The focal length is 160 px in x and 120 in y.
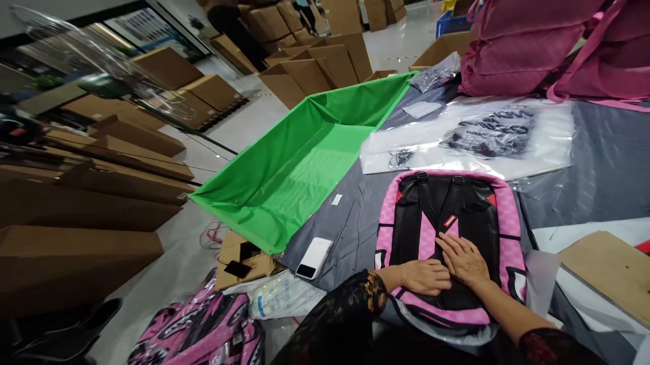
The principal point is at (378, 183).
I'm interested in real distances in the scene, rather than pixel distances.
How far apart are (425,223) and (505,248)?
0.623ft

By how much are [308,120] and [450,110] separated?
1.725m

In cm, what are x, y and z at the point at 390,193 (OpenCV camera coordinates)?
(3.7, 4.0, 48.8)

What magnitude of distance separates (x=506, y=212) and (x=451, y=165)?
0.957 ft

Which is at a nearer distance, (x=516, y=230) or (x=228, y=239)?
(x=516, y=230)

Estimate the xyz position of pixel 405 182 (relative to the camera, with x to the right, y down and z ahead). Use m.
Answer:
(0.088, -0.007, 0.521)

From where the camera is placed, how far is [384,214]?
0.470m

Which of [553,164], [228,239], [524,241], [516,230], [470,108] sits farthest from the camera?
[228,239]

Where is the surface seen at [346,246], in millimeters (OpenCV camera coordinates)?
(-107, 281, 533)

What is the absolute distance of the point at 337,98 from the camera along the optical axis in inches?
64.95

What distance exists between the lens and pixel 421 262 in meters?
0.418

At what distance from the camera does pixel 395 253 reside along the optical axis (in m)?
0.449

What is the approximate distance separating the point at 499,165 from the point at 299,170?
5.729 feet

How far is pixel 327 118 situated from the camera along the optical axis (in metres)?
2.032

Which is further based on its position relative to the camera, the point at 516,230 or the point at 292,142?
the point at 292,142

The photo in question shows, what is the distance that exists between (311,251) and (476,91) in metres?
1.189

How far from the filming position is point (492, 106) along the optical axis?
0.746 m

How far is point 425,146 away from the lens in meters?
0.700

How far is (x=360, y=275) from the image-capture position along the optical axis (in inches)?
12.13

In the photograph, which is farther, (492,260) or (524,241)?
(524,241)

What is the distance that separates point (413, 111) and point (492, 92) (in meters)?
0.370

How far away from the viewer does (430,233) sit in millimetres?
451

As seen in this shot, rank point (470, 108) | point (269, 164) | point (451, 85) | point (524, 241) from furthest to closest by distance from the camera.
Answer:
point (269, 164) → point (451, 85) → point (470, 108) → point (524, 241)
